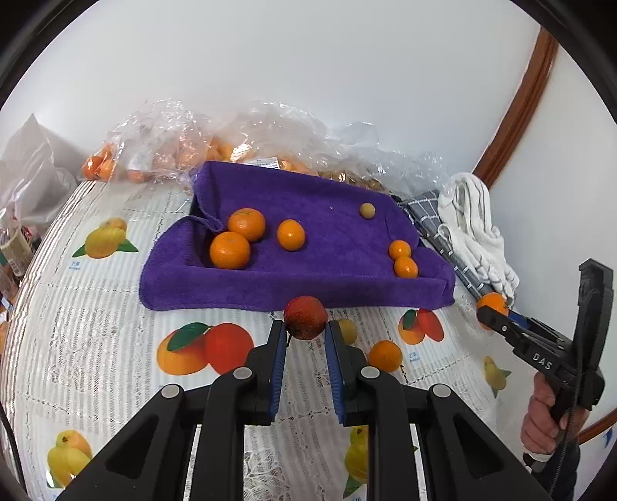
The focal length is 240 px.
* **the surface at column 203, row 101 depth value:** 320 mm
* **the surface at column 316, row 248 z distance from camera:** 294 mm
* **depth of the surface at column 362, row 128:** 356 mm
